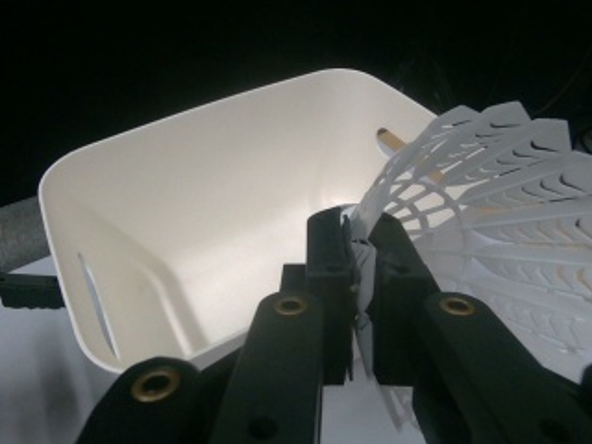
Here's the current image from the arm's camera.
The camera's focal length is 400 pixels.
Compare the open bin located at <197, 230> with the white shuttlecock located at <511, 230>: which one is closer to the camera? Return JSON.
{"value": "white shuttlecock"}
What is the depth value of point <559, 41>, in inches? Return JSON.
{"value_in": 44}
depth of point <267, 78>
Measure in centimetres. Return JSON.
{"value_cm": 132}
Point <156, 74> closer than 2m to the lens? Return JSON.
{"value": true}
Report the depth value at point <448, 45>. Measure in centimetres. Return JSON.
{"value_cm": 132}
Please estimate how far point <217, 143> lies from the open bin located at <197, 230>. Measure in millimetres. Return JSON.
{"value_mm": 88}
